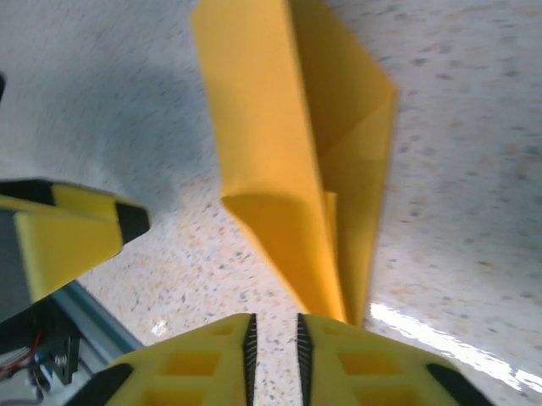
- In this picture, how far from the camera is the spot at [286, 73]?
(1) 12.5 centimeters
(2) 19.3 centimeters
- (1) 12.5 centimeters
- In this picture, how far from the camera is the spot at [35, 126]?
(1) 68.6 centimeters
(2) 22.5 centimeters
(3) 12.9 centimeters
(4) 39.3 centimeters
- (4) 39.3 centimeters
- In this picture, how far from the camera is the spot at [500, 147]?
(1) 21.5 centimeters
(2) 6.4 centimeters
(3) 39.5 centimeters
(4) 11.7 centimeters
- (4) 11.7 centimeters
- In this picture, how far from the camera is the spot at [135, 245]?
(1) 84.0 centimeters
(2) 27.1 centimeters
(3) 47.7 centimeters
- (2) 27.1 centimeters
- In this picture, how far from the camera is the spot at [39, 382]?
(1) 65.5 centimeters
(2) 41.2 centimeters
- (2) 41.2 centimeters
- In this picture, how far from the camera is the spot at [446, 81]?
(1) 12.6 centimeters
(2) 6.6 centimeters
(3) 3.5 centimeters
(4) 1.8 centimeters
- (1) 12.6 centimeters
